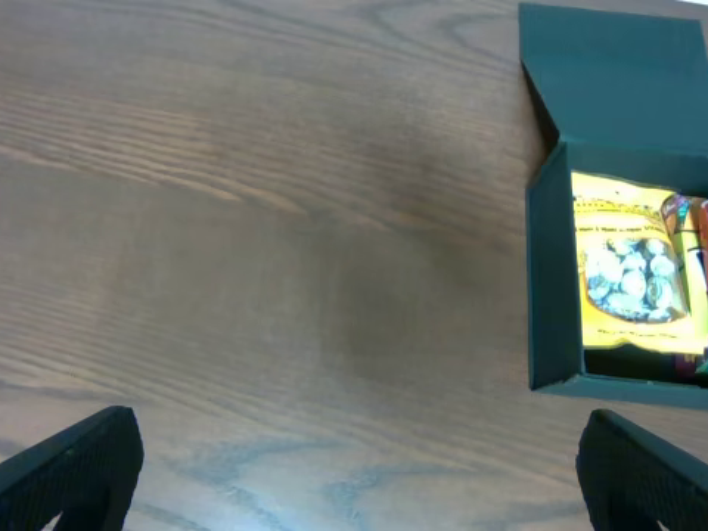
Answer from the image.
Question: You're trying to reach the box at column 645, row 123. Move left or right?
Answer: right

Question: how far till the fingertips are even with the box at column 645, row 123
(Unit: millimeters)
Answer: 341

